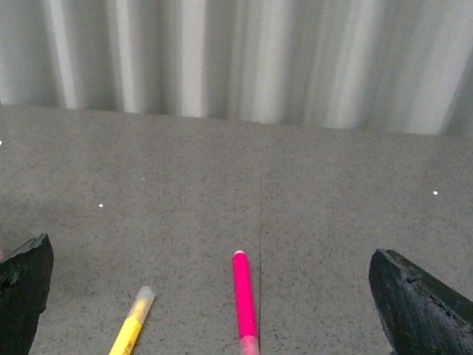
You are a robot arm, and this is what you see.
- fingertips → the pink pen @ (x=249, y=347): 9.8 inches.
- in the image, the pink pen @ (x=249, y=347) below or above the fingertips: Below.
